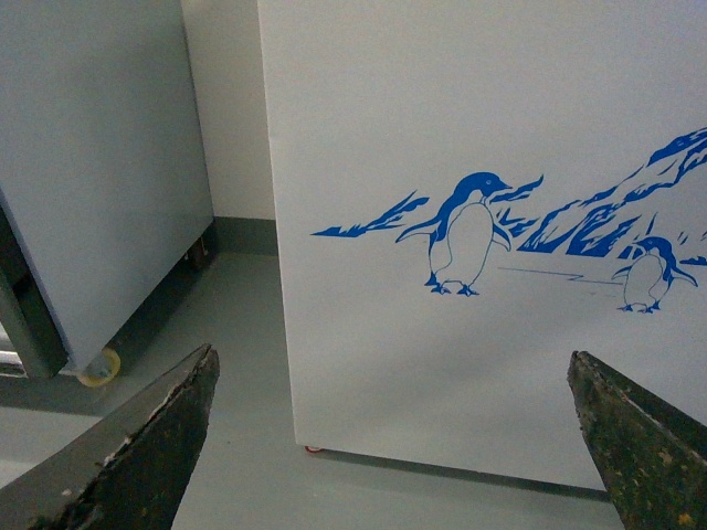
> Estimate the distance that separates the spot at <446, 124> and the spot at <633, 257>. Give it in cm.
20.5cm
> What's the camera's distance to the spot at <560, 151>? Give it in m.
0.355m
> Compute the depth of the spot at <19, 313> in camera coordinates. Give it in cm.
56.3cm
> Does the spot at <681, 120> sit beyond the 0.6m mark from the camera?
no
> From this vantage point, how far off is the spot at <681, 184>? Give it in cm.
35.2cm
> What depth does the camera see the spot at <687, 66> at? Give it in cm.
31.5cm
